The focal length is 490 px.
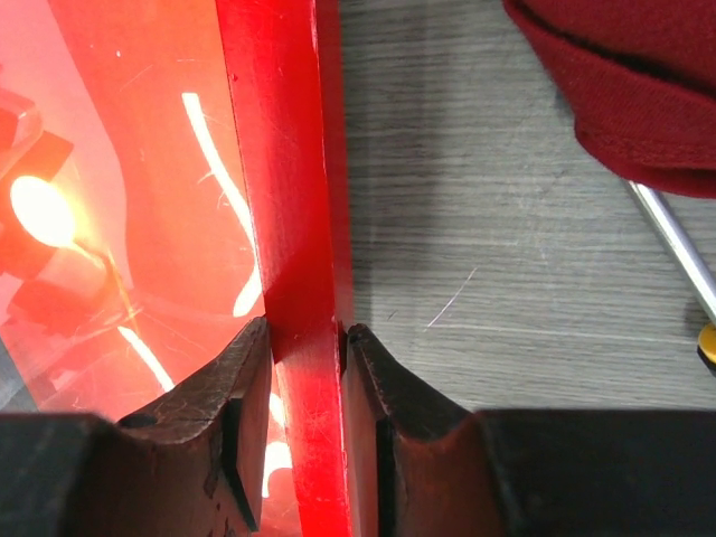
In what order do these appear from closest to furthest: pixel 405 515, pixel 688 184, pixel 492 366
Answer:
pixel 405 515 → pixel 688 184 → pixel 492 366

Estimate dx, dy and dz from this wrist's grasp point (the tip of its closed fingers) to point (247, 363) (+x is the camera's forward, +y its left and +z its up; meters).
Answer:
(-0.042, 0.010, -0.001)

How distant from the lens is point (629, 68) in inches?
3.64

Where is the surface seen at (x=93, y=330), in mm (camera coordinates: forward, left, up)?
(204, 117, -27)

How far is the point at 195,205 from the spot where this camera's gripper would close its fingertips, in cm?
6.0

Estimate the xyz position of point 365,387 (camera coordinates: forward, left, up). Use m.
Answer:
(0.101, -0.001, -0.025)

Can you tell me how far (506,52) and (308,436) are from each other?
125 millimetres

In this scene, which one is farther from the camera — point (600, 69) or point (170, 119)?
point (170, 119)

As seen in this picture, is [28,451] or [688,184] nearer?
[28,451]

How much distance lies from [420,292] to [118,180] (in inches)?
4.35

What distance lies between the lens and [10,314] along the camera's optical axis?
0.21 meters

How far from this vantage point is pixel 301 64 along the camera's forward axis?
104 mm

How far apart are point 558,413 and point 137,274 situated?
0.18 meters

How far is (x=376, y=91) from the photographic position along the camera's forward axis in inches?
5.07

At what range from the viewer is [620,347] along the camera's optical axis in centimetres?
16.0

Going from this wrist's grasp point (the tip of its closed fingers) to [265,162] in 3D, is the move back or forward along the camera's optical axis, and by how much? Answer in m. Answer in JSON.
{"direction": "back", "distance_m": 0.032}

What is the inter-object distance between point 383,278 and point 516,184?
50 millimetres

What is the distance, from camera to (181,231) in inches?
6.65

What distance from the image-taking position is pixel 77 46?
5.43 inches

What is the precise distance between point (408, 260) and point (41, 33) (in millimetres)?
131

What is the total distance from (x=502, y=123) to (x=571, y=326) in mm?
70

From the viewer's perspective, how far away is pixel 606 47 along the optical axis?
93 mm

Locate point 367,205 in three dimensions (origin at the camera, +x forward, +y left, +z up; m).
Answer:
(0.147, -0.003, 0.019)

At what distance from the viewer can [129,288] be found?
18.7 cm

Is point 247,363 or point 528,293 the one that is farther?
point 528,293

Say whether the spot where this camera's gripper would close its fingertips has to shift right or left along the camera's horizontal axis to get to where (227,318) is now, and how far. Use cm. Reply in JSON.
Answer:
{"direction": "left", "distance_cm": 3.6}

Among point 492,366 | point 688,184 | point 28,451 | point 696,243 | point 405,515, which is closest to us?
point 28,451
